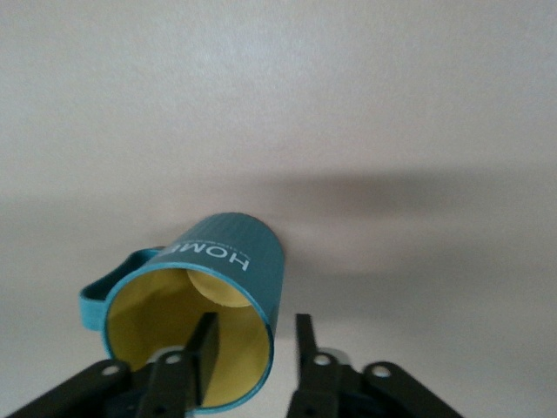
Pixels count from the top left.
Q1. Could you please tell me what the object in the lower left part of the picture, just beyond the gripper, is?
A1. It is a blue mug with a yellow inside.

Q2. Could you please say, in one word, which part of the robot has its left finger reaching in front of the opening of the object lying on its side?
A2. Gripper

Q3. the depth at pixel (412, 104) (m)? Answer in JSON.
A3. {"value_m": 0.208}

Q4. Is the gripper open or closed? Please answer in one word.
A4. Open

Q5. In this picture, how far from the camera is the ribbed dark teal cup at (210, 305) (m)? Answer in JSON.
A5. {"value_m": 0.242}

